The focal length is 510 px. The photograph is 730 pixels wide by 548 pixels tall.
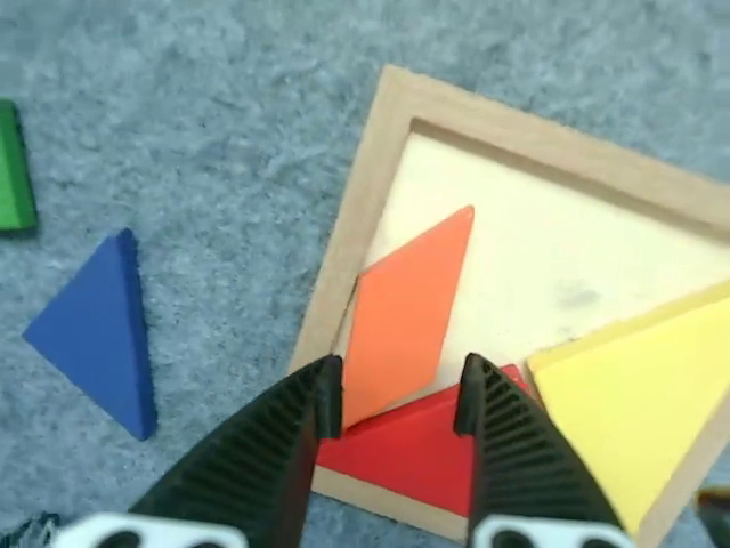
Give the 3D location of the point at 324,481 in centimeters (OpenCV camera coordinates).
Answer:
(-1.6, 6.1, 15.4)

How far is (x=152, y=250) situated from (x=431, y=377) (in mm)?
87

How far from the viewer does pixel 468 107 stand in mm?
122

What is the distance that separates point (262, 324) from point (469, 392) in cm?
6.6

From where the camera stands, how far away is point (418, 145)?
13.1 centimetres

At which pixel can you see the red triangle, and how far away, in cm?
(416, 451), 14.8 cm

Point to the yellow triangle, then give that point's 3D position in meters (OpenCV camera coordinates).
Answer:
(633, 417), at (0.069, 0.038, 0.139)

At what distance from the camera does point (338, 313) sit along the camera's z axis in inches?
5.47

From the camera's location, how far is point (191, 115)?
0.446 ft

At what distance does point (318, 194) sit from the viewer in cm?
13.9

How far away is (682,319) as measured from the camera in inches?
5.14

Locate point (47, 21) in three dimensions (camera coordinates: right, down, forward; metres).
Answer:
(-0.086, -0.066, 0.133)

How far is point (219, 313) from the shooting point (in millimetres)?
151

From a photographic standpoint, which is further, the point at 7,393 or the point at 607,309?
the point at 7,393

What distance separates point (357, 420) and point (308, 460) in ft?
0.16

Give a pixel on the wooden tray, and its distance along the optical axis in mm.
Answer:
(363, 218), 132 mm

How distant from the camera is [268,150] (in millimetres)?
137

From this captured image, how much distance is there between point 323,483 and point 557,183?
0.353 feet
